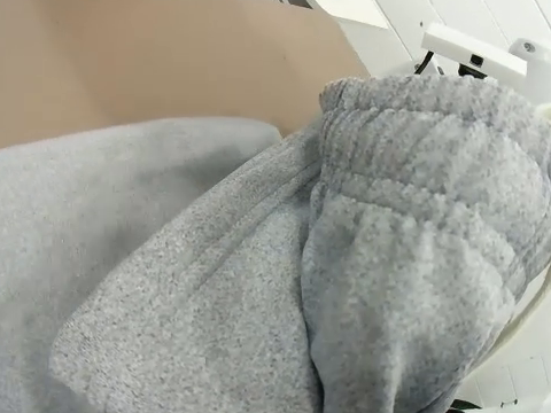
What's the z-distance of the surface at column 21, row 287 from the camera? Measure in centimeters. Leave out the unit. 17
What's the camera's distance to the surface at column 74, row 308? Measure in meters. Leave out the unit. 0.18
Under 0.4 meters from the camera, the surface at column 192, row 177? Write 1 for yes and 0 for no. 1
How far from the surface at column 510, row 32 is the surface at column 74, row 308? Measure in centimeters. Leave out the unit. 171
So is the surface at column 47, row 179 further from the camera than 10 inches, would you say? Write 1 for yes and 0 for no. 0
